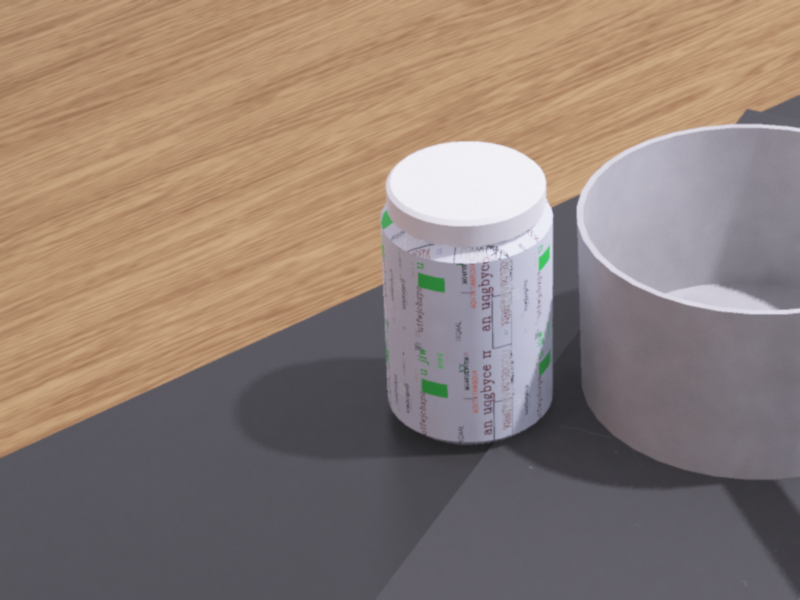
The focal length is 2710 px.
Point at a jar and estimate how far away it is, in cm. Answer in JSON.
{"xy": [468, 292], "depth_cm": 124.4}
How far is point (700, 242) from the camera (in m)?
1.39
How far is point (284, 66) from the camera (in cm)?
325.7
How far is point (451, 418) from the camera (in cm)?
128.5
